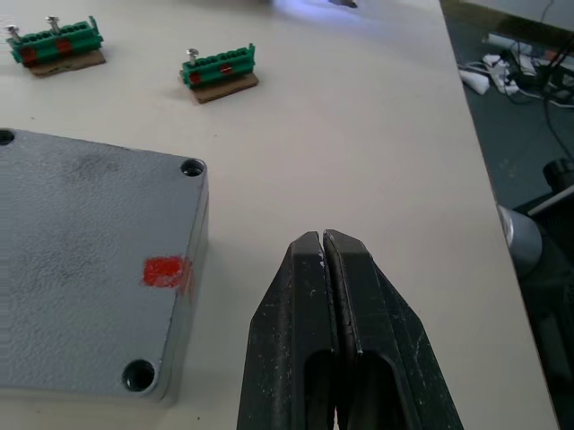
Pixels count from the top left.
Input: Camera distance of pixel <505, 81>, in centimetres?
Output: 150.4 cm
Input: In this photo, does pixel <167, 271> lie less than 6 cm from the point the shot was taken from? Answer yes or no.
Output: No
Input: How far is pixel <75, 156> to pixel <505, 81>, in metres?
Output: 1.806 m
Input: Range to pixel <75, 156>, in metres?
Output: 0.114 m
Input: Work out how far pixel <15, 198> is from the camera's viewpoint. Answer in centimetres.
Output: 10.3 cm
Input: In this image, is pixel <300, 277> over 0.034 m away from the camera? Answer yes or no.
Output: Yes
